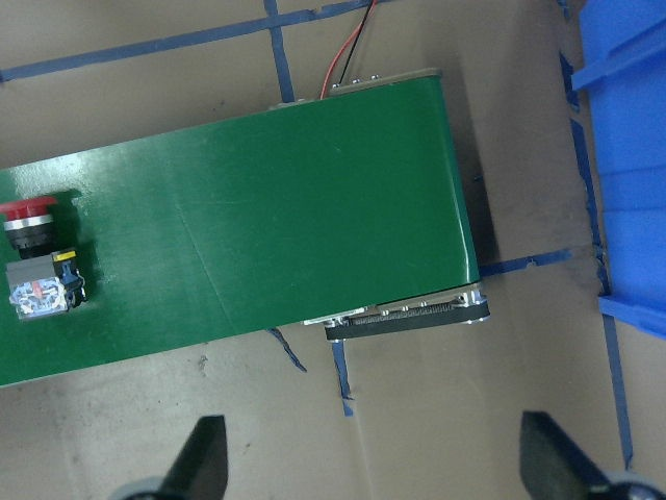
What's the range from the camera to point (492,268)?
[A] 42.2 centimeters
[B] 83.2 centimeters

A

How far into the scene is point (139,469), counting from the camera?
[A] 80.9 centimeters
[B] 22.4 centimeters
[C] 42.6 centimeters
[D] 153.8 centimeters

C

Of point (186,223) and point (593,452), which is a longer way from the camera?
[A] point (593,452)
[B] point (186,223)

A

